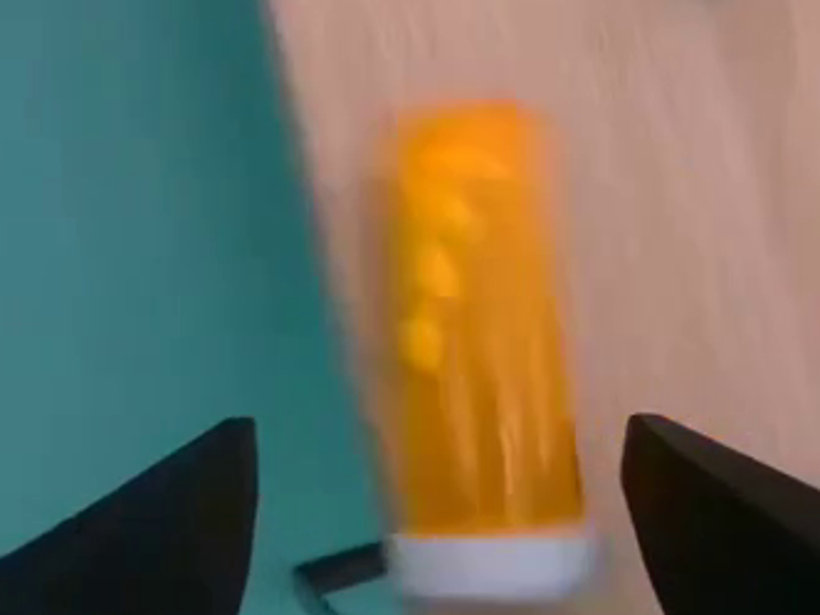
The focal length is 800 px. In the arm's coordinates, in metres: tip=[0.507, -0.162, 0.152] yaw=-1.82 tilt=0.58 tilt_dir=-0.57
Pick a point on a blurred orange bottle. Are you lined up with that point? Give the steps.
Blurred orange bottle: at (482, 344)
Spot straight below the gripper: (439, 444)
Offset right in the image: about 0.005 m
Offset up in the image: about 0.013 m
Image right, in the arm's axes = (cos(yaw), sin(yaw)) = (cos(-1.82), sin(-1.82)) = (-0.247, -0.969)
Image up, in the arm's axes = (-sin(yaw), cos(yaw)) = (0.969, -0.247)
Move = offset right * image right + offset up * image up = 0.005 * (-0.247, -0.969) + 0.013 * (0.969, -0.247) = (0.011, -0.008) m
Goal = tip + move = (0.507, -0.162) + (0.011, -0.008) = (0.518, -0.170) m
Length of the move = sqrt(0.011^2 + (-0.008)^2) = 0.014 m
Lined up (within 0.02 m)? 0.014 < 0.02, so yes
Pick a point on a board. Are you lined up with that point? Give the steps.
Board: at (803, 307)
Spot straight below the gripper: (439, 444)
Offset right in the image: about 0.069 m
Offset up in the image: about 0.023 m
Image right, in the arm's axes = (cos(yaw), sin(yaw)) = (cos(-1.82), sin(-1.82)) = (-0.247, -0.969)
Image up, in the arm's axes = (-sin(yaw), cos(yaw)) = (0.969, -0.247)
Move = offset right * image right + offset up * image up = 0.069 * (-0.247, -0.969) + 0.023 * (0.969, -0.247) = (0.005, -0.073) m
Goal = tip + move = (0.507, -0.162) + (0.005, -0.073) = (0.512, -0.235) m
Length of the move = sqrt(0.005^2 + (-0.073)^2) = 0.073 m
Lined up (within 0.02 m)? 0.073 >= 0.02, so no
